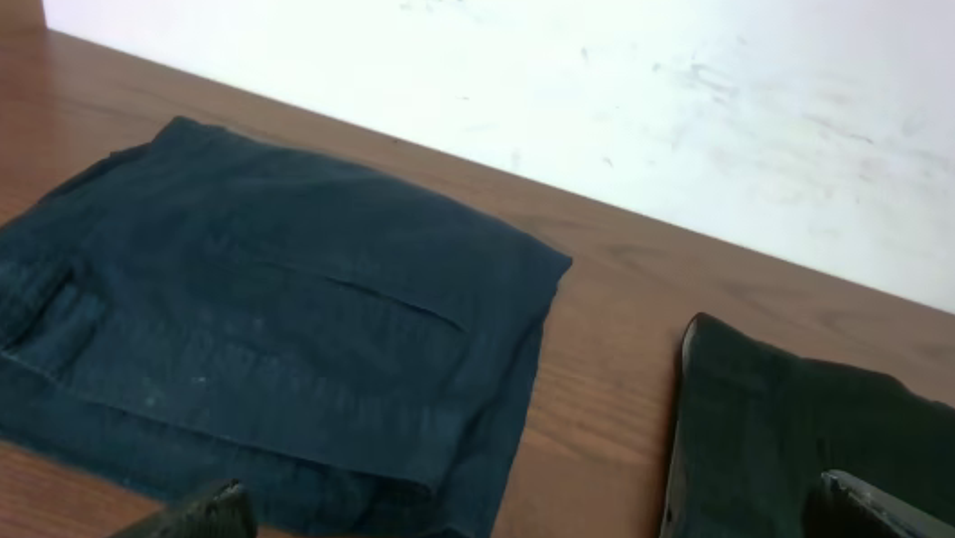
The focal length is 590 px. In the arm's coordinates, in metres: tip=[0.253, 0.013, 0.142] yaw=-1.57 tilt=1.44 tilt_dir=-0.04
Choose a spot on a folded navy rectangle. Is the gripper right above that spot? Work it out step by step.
Folded navy rectangle: pixel (257, 352)
Going straight down, the gripper lands: below the image
Gap right in the image ≈ -0.092 m
Gap up in the image ≈ 0.141 m
Image right, in the arm's axes = (cos(yaw), sin(yaw)) = (cos(-1.57), sin(-1.57)) = (0.001, -1.000)
Image up, in the arm's axes = (-sin(yaw), cos(yaw)) = (1.000, 0.001)
Move = gap right × image right + gap up × image up = -0.092 × (0.001, -1.000) + 0.141 × (1.000, 0.001) = (0.141, 0.092) m
Target = tip + move = (0.253, 0.013) + (0.141, 0.092) = (0.394, 0.105) m
Length of the move = √(0.141² + 0.092²) = 0.168 m
Lined up (within 0.02 m)? 0.168 ≥ 0.02, so no
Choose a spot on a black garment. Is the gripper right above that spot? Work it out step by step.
Black garment: pixel (816, 461)
Going straight down, the gripper lands: below the image
Gap right in the image ≈ 0.214 m
Gap up in the image ≈ 0.169 m
Image right, in the arm's axes = (cos(yaw), sin(yaw)) = (cos(-1.57), sin(-1.57)) = (0.001, -1.000)
Image up, in the arm's axes = (-sin(yaw), cos(yaw)) = (1.000, 0.001)
Move = gap right × image right + gap up × image up = 0.214 × (0.001, -1.000) + 0.169 × (1.000, 0.001) = (0.169, -0.214) m
Target = tip + move = (0.253, 0.013) + (0.169, -0.214) = (0.422, -0.201) m
Length of the move = √(0.169² + (-0.214)²) = 0.273 m
Lined up (within 0.02 m)? 0.273 ≥ 0.02, so no
